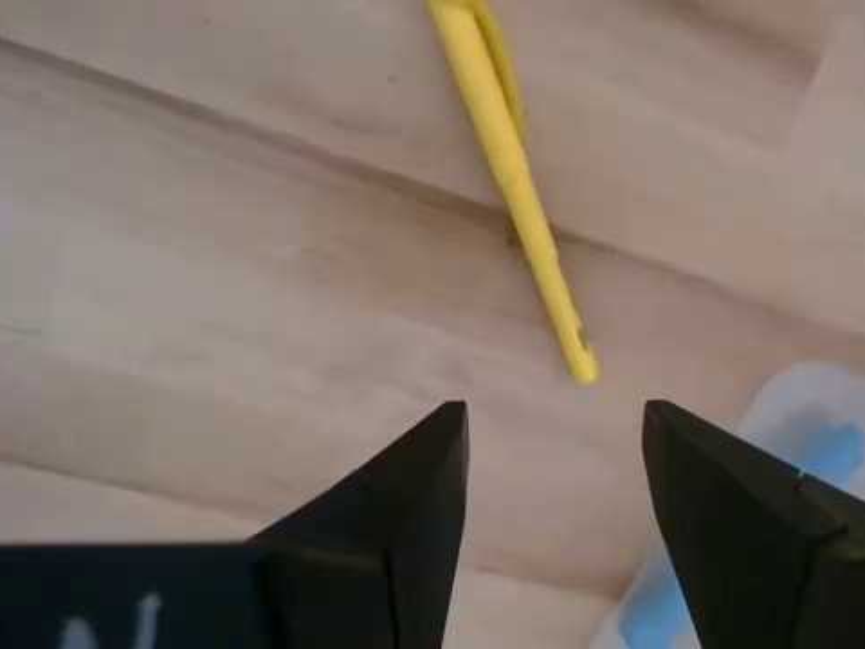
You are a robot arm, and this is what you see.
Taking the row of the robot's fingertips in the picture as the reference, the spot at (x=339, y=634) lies below it.
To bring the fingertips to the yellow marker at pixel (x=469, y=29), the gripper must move 1 inch to the left, 3 inches up and 4 inches forward.
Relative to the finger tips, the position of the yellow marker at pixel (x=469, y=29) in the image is higher.
